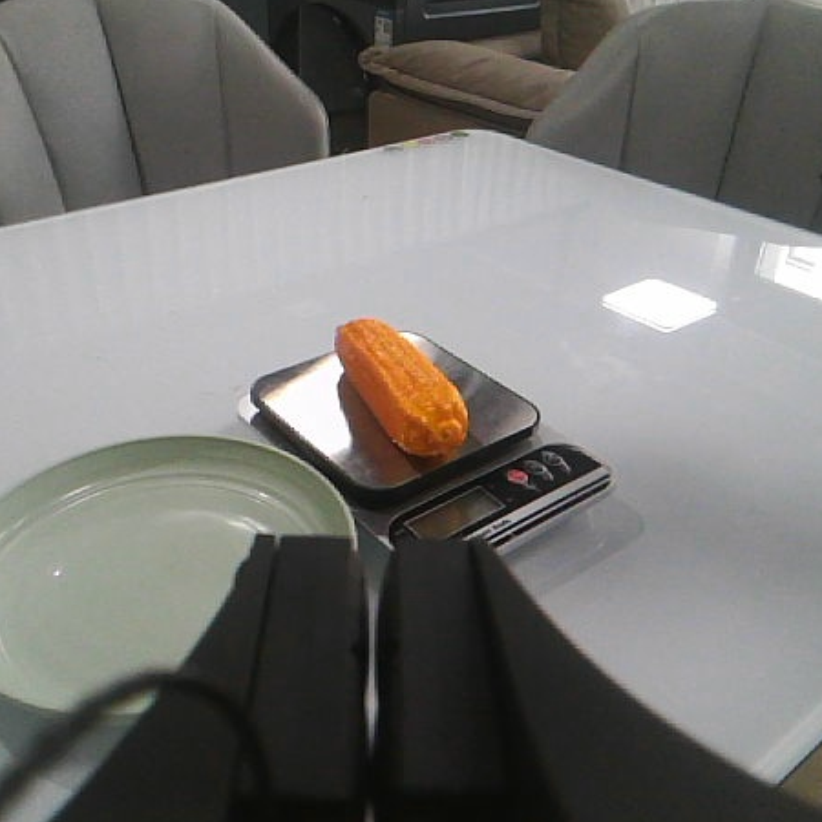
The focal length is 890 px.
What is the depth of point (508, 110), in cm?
175.3
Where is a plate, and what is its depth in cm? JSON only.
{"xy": [92, 576], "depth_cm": 45.6}
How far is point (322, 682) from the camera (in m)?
0.08
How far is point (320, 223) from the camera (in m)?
0.90
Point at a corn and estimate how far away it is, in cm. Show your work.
Position in the image: (413, 400)
Endpoints: (371, 409), (430, 362)
Apparent size = √((430 - 371)² + (409 - 362)²) = 75 px
Real size ≈ 4.3 cm
Depth = focal length · real size / apparent size = 890 · 4.3 / 75 = 51.0 cm
